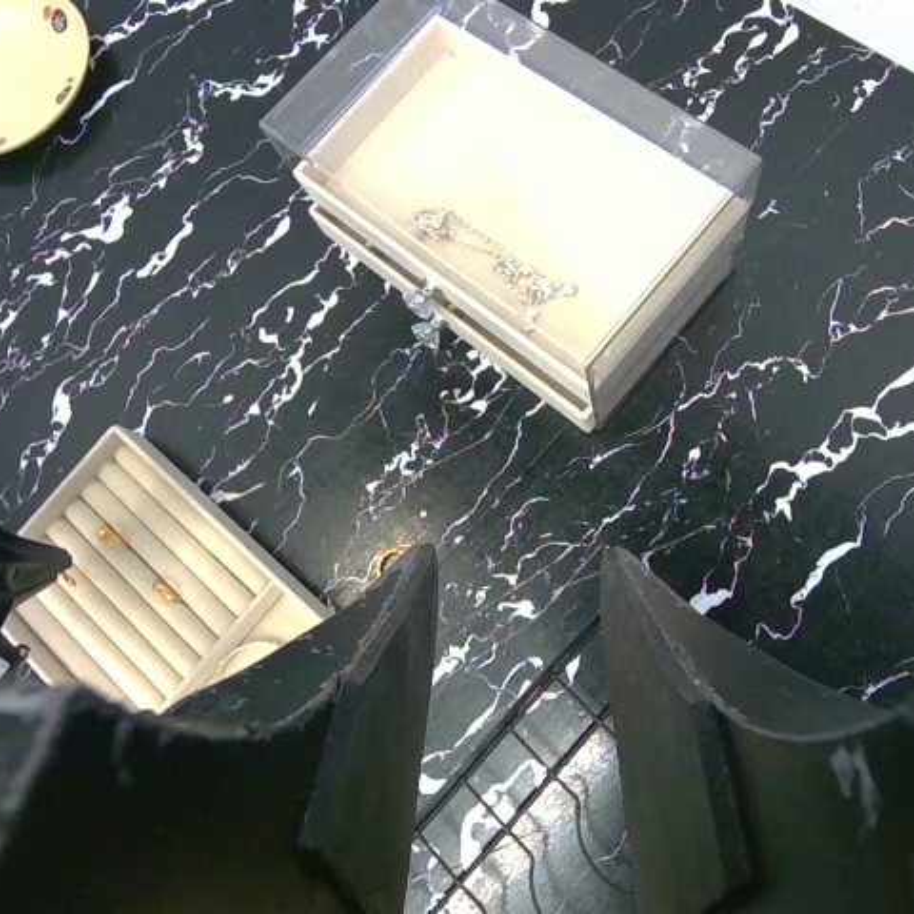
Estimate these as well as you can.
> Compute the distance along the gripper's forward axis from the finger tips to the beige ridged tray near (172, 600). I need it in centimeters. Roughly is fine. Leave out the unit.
14
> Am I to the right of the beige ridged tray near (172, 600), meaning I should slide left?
yes
